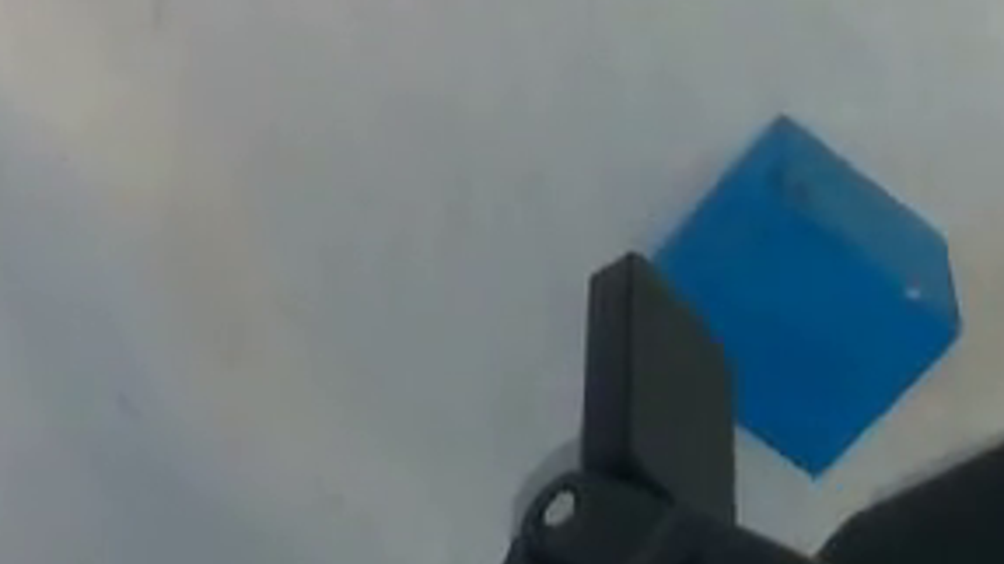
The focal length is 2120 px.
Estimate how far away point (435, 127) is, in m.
0.48
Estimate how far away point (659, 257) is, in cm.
47.4
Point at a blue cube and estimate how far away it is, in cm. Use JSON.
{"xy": [820, 285], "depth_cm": 44.3}
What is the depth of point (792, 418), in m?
0.46
